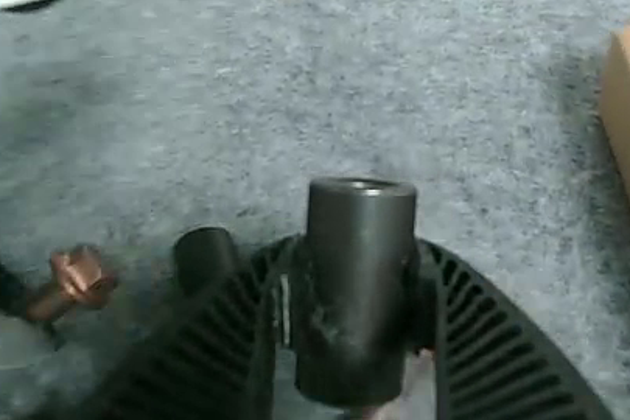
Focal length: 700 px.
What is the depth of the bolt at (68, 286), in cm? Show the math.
True size ≈ 1.5 cm
Opposite edges: (58, 253), (74, 307)
Size in pixels = sqrt((74 - 58)^2 + (307 - 253)^2) = 56 px
Distance = focal length * true size / size in pixels = 700 * 1.5 / 56 = 18.8 cm
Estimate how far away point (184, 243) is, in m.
0.207
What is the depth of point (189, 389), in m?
0.087
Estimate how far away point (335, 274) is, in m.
0.115
